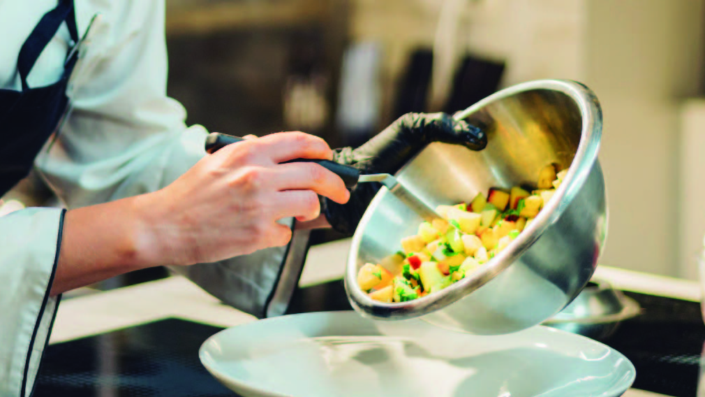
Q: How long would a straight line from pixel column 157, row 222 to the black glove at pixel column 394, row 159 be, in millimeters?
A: 309 mm
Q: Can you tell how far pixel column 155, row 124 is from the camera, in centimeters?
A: 191.5 cm
